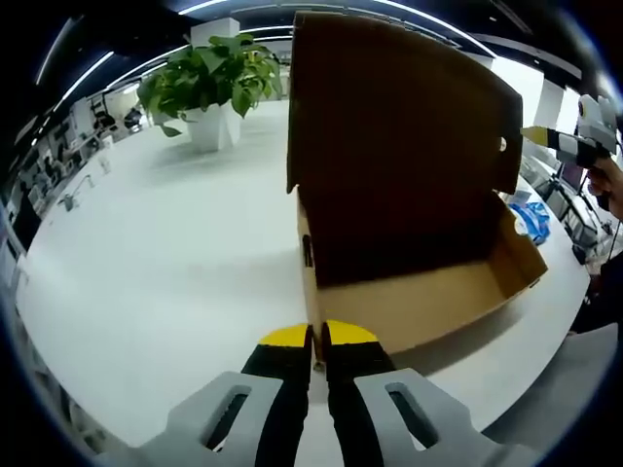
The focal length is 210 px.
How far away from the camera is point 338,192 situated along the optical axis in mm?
202

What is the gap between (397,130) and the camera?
0.569 feet

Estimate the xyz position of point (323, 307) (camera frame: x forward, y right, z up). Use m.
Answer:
(0.192, 0.004, -0.074)

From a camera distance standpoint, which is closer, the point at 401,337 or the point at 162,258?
the point at 401,337

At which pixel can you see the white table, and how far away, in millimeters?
(165, 253), 235 millimeters

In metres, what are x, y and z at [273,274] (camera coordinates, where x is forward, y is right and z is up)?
(0.228, -0.053, -0.049)

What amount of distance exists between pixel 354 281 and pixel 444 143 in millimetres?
185

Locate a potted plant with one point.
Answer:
(209, 78)

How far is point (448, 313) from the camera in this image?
18.1 centimetres

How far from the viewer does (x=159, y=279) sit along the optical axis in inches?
8.10

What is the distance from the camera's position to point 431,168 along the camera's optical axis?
200mm

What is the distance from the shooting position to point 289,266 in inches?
9.34

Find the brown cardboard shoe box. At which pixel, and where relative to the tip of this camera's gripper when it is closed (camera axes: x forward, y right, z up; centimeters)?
(419,302), offset (7.0, 11.0, -2.5)

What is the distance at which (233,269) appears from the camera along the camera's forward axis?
228mm

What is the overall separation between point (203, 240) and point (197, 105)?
0.990 ft

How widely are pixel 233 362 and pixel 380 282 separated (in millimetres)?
174

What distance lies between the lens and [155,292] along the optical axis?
0.633 ft

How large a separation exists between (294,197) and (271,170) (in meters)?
0.099

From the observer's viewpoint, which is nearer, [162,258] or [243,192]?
[162,258]
